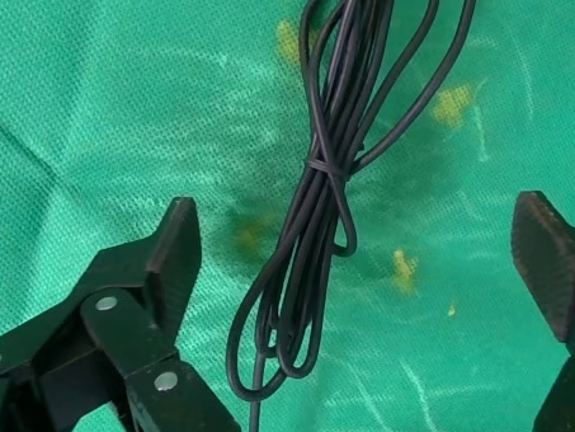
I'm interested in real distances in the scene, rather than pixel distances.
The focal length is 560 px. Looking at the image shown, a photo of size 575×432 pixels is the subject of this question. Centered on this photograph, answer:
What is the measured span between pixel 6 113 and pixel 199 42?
2.15 inches

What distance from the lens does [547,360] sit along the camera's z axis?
0.21 meters

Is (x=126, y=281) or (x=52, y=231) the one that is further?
(x=52, y=231)

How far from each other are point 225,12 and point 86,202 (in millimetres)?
67

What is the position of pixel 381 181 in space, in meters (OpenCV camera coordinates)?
(0.031, -0.011, 0.178)

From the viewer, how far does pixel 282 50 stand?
0.16m

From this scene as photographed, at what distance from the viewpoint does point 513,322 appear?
0.666ft

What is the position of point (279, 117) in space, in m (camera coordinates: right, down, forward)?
(-0.002, -0.030, 0.165)

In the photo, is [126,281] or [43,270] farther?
[43,270]

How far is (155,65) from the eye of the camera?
155 millimetres

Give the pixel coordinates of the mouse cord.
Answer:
(338, 156)

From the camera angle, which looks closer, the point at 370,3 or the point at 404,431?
the point at 370,3

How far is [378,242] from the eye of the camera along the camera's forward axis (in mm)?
184

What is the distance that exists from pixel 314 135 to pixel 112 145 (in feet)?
0.19

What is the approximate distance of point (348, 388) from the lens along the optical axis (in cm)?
19.6

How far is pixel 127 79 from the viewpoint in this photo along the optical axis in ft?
0.51

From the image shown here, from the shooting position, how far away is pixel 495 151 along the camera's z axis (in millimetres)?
184

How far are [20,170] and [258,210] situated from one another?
0.07 metres
